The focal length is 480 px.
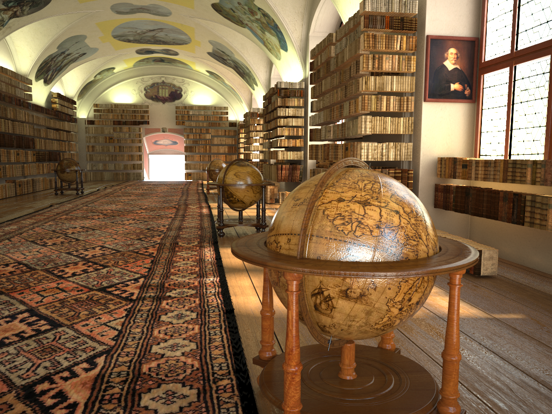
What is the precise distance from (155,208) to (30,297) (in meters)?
8.67

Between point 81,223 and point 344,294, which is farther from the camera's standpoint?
point 81,223

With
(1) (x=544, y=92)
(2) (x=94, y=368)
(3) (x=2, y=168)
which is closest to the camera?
(2) (x=94, y=368)

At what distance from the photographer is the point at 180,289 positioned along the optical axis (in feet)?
16.9

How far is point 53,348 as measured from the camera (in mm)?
3565

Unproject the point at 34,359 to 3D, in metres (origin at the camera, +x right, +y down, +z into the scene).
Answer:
(-1.69, 1.00, 3.34)

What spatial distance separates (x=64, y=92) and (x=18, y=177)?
9.45 metres

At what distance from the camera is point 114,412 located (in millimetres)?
2654

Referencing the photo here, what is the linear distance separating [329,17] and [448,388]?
1379 cm

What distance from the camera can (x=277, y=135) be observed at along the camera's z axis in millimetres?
15336

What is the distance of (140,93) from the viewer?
3109 cm

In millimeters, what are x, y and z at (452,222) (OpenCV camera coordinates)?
(2861, 103, 7770)

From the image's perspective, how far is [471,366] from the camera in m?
3.33

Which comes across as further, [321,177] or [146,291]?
[146,291]

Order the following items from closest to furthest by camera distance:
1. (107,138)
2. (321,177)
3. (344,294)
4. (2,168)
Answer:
(344,294), (321,177), (2,168), (107,138)

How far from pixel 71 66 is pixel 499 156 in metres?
23.4

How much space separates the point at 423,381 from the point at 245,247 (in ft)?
3.99

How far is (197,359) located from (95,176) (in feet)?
95.1

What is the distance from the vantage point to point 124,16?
2041 centimetres

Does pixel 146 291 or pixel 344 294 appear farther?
pixel 146 291

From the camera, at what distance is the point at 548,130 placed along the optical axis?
19.5 feet

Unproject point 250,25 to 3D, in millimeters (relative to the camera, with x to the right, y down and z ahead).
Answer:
(-919, -6872, 17152)

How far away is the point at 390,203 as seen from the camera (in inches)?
87.5
